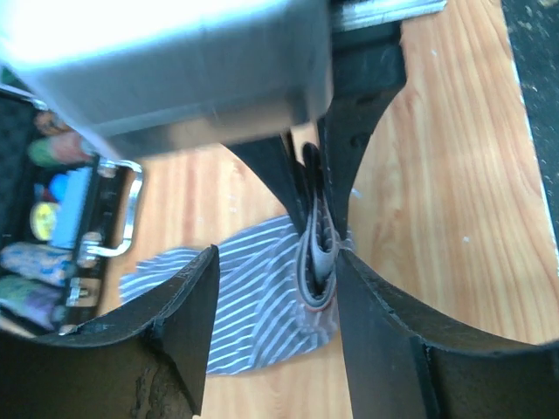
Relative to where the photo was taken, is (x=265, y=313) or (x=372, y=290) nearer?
(x=372, y=290)

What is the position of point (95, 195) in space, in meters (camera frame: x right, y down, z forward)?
(-0.191, -0.015, 0.392)

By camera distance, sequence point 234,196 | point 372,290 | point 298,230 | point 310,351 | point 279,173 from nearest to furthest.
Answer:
point 372,290 → point 279,173 → point 298,230 → point 310,351 → point 234,196

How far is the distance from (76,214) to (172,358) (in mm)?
402

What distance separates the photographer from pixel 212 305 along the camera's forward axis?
0.416 feet

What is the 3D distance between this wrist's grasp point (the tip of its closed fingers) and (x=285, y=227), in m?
0.117

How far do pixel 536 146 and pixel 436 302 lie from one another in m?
0.103

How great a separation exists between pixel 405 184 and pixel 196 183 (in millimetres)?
196

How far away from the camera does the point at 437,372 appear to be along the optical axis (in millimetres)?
55

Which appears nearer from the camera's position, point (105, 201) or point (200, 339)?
point (200, 339)

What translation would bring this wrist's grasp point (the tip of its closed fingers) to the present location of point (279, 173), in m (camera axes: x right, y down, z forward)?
(0.001, -0.033, 0.001)

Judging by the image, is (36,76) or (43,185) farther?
(43,185)

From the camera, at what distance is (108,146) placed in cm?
6.1

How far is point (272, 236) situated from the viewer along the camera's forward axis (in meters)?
0.268

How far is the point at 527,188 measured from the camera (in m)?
0.187

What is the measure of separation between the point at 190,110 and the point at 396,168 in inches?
7.78

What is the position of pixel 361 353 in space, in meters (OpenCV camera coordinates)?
(0.022, 0.039, 0.102)

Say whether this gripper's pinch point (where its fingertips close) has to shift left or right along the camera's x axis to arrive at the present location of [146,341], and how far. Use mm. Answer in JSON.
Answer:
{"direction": "left", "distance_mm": 23}

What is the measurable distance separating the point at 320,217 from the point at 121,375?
0.421ft

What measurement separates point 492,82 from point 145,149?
0.696 ft

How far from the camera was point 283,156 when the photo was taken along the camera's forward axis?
14.1cm

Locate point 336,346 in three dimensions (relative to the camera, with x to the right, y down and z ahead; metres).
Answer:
(0.035, 0.084, 0.230)

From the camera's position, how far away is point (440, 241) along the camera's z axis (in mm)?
207

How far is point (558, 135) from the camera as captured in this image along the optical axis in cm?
20.1

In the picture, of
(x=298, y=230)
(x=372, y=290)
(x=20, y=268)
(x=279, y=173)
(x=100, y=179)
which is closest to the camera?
(x=372, y=290)

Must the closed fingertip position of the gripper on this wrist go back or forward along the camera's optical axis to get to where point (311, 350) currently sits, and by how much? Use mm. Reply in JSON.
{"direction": "forward", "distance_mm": 89}

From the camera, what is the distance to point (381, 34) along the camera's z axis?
0.098 meters
